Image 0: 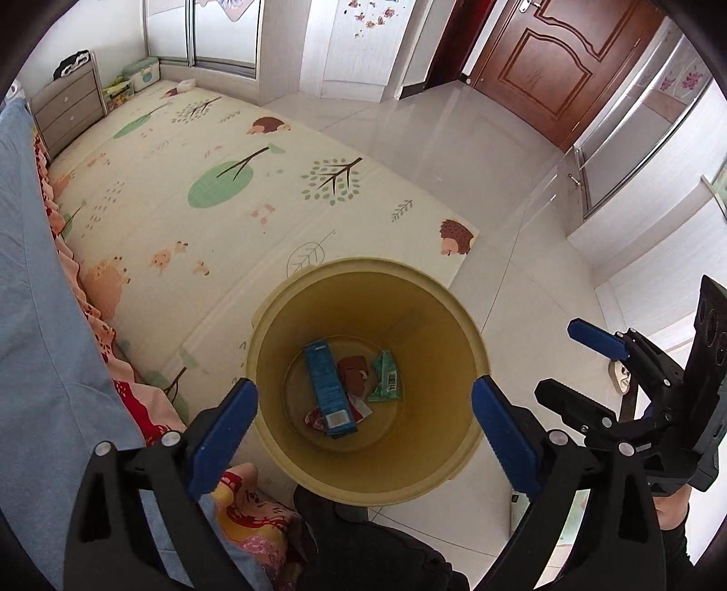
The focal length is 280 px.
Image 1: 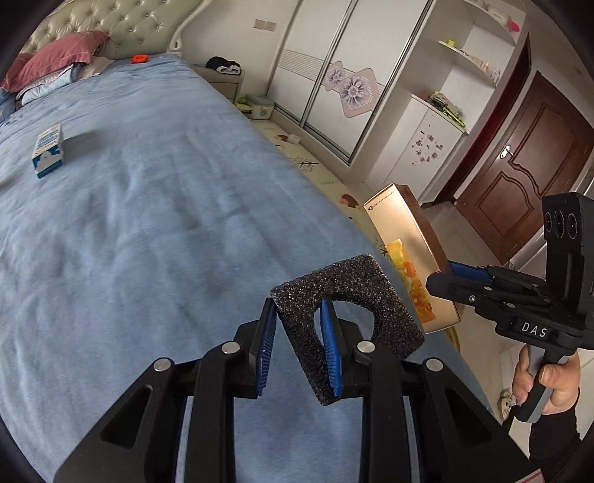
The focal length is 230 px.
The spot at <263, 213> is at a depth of 23.2 cm.
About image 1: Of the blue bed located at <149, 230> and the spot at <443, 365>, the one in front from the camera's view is the spot at <443, 365>.
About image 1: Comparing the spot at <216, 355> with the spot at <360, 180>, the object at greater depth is the spot at <360, 180>.
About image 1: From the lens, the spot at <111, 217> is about 16.3 cm away.
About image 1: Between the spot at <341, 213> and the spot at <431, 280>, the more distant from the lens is the spot at <341, 213>.
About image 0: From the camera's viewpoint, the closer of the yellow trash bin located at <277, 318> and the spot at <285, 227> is the yellow trash bin located at <277, 318>.
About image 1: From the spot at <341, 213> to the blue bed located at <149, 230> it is 22.1 cm.
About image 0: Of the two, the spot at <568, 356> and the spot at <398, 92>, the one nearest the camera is the spot at <568, 356>.
